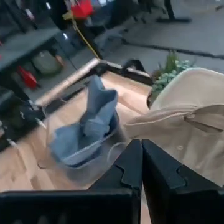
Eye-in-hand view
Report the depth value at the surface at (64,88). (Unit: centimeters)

~81.6 cm.

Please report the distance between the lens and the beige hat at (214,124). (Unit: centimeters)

~29.6 cm.

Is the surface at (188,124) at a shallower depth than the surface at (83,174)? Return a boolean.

True

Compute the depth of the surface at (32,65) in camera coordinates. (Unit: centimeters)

~376.4 cm.

